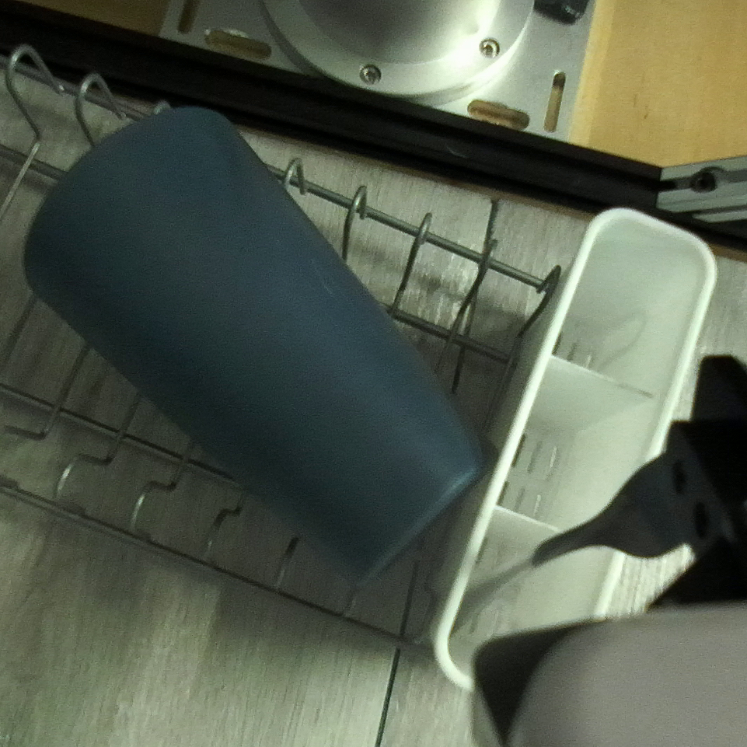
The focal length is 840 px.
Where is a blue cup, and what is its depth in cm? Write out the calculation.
Pixel: (183, 267)
Opposite edges: (83, 156), (432, 520)
Size in pixels = √((432 − 83)² + (520 − 156)²) = 504 px
Actual size ≈ 14.9 cm
Distance from the camera = focal length × actual size / size in pixels = 840 × 14.9 / 504 = 24.8 cm
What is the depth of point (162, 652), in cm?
32.5
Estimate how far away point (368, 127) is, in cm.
36.7
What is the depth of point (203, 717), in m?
0.322
